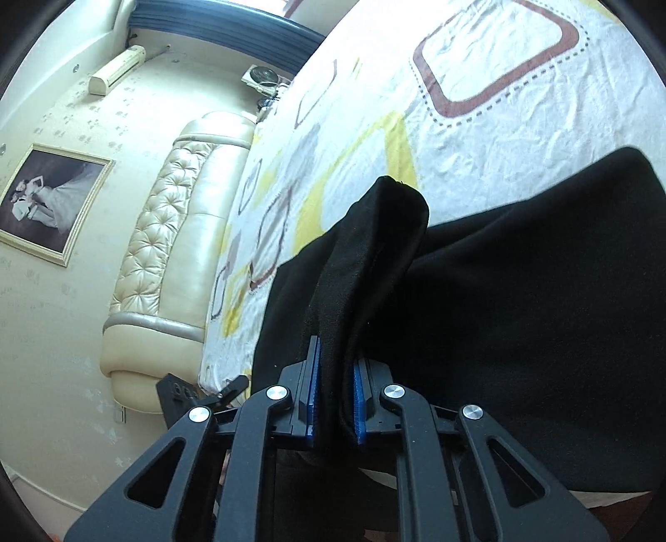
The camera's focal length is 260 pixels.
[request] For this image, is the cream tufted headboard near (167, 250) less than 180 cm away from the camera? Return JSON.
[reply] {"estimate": true}
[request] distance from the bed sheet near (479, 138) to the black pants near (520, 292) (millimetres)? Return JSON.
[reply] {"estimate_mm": 134}
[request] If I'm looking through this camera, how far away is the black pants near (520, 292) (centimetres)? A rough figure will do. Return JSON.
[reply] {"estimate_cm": 10}
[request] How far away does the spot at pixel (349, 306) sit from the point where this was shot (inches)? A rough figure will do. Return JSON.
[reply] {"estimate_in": 4}
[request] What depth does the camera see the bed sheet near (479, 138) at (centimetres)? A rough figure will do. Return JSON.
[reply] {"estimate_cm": 16}
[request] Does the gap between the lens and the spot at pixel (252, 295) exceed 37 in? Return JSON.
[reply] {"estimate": false}
